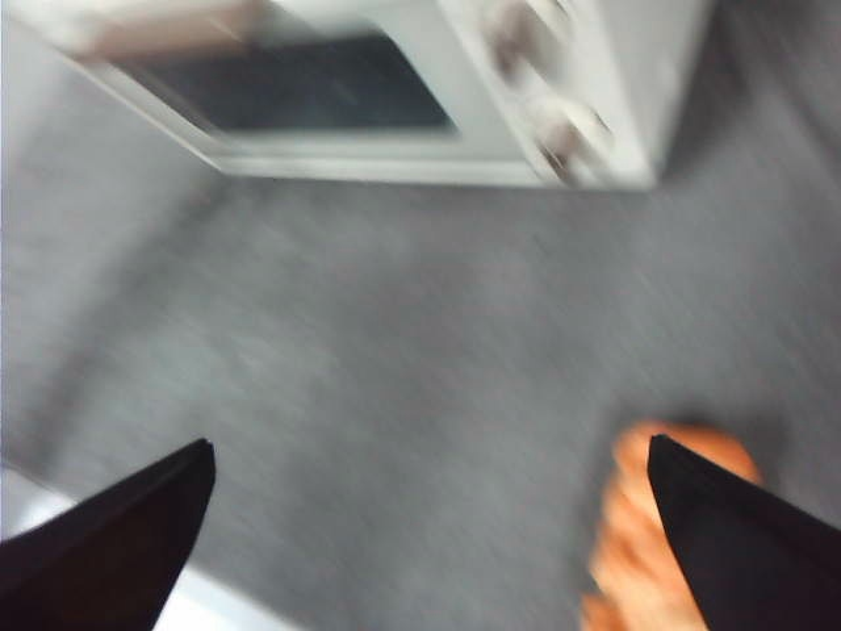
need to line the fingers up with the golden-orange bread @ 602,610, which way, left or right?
right
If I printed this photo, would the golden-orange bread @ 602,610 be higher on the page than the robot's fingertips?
no
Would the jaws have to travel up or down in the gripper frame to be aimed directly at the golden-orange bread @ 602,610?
down
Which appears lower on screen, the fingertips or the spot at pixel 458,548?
the spot at pixel 458,548
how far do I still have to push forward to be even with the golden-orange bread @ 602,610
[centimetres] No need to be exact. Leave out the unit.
9
